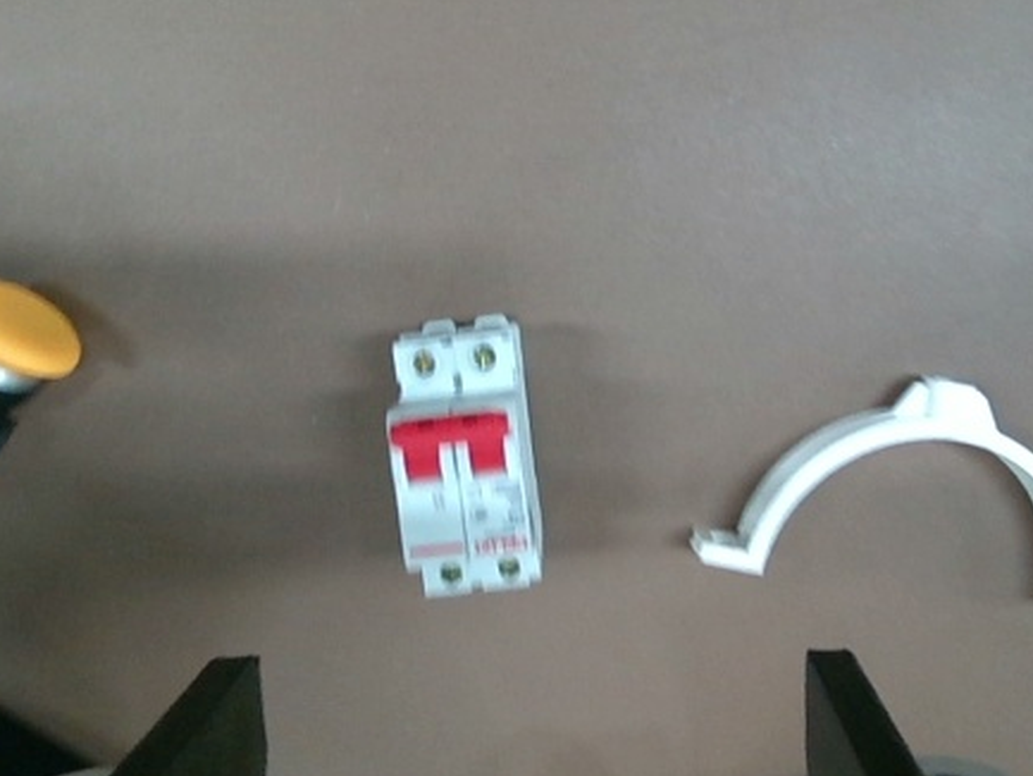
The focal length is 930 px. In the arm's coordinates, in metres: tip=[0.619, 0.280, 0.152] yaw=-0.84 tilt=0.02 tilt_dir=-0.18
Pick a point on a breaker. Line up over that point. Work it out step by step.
Breaker: pixel (464, 454)
Where the gripper would land: (551, 464)
Error right in the picture ≈ -0.021 m
Error up in the picture ≈ 0.020 m
Picture right, in the arm's axes = (cos(yaw), sin(yaw)) = (cos(-0.84), sin(-0.84)) = (0.667, -0.745)
Picture up, in the arm's axes = (-sin(yaw), cos(yaw)) = (0.745, 0.667)
Move = error right × picture right + error up × picture up = -0.021 × (0.667, -0.745) + 0.020 × (0.745, 0.667) = (0.001, 0.029) m
Goal = tip + move = (0.619, 0.280) + (0.001, 0.029) = (0.620, 0.309) m
Distance to move = √(0.001² + 0.029²) = 0.029 m
Lined up before moving (within 0.02 m)? 0.029 ≥ 0.02, so no
